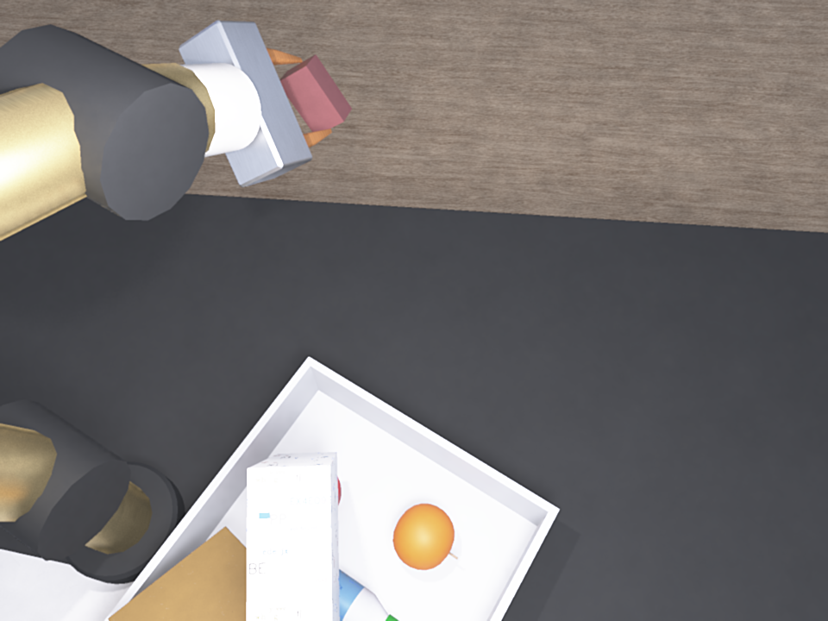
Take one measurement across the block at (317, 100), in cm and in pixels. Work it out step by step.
Real size: about 6.3 cm
Edges: (295, 66), (334, 125)
Size in pixels = sqrt((334 - 295)^2 + (125 - 66)^2) = 71 px
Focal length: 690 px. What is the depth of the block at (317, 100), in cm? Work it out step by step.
Depth = focal length * real size / size in pixels = 690 * 6.3 / 71 = 61.2 cm
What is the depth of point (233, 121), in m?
0.51
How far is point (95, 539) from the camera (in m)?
0.63
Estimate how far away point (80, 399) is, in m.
0.80
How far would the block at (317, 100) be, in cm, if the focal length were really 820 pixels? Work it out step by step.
Depth = focal length * real size / size in pixels = 820 * 6.3 / 71 = 72.8 cm
